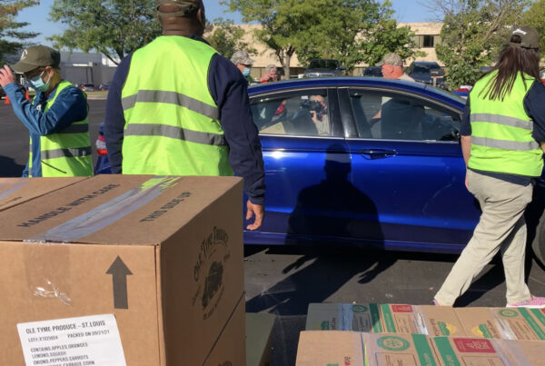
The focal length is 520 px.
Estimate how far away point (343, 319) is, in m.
2.230
